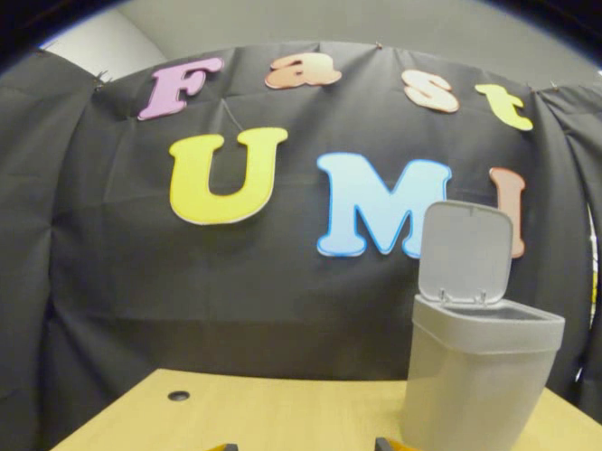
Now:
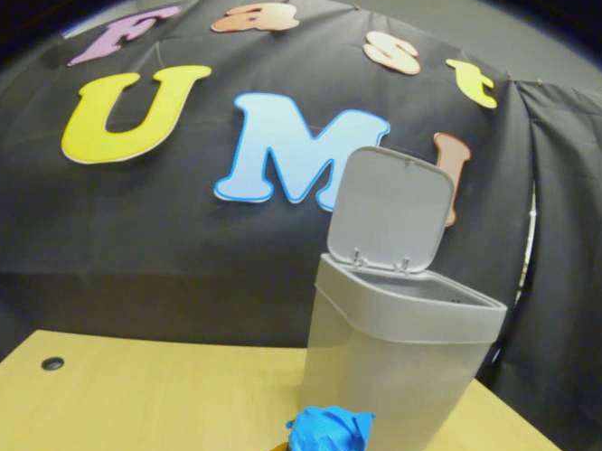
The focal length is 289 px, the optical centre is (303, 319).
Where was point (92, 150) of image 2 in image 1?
[203, 211]
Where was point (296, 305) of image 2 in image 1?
[396, 343]
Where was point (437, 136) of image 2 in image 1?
[492, 171]
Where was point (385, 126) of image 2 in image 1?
[447, 172]
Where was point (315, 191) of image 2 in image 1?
[400, 241]
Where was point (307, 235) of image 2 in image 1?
[400, 280]
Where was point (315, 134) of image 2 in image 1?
[390, 188]
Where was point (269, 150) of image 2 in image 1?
[356, 207]
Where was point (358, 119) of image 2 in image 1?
[423, 169]
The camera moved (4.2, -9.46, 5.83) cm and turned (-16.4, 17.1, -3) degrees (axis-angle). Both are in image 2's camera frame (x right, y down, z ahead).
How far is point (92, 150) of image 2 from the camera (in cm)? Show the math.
Same point in image 1: (203, 211)
Lens distortion: too large to triangulate
Depth by eye ~ 40.0 cm
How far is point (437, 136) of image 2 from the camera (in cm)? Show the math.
Same point in image 1: (492, 171)
Lens distortion: too large to triangulate
Depth by eye ~ 50.6 cm
